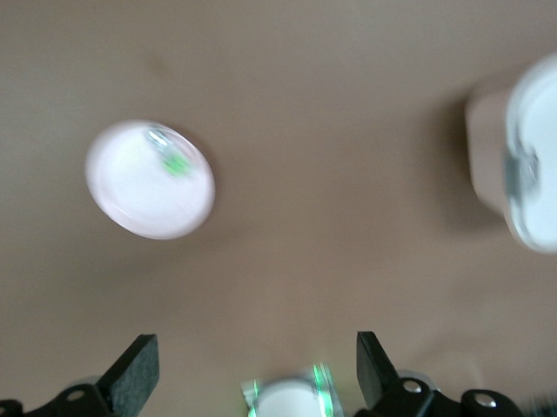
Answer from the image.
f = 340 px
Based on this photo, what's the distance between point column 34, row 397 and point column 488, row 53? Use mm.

1057 millimeters.

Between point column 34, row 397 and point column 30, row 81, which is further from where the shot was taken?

Point column 34, row 397.

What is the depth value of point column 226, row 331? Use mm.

665 millimeters.

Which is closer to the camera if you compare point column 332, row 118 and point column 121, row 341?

Point column 332, row 118.

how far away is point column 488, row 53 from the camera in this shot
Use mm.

507 millimeters.

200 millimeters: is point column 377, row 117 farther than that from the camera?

Yes.

